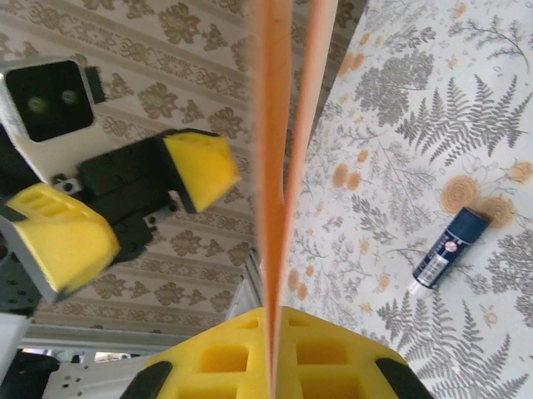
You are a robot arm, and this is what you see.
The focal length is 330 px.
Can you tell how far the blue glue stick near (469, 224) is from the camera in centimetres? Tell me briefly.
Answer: 28.4 cm, roughly.
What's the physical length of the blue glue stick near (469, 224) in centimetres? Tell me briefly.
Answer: Looks like 9.9 cm.
